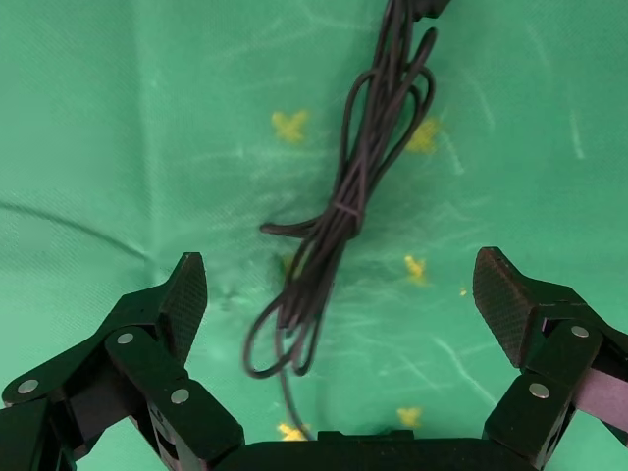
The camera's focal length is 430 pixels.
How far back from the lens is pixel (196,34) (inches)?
6.2 inches
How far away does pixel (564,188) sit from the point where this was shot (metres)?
0.192 metres
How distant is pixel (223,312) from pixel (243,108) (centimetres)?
8.6 centimetres
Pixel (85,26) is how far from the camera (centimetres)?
15.1 centimetres
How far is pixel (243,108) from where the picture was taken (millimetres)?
165 millimetres
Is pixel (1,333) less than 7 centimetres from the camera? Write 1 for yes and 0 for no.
0
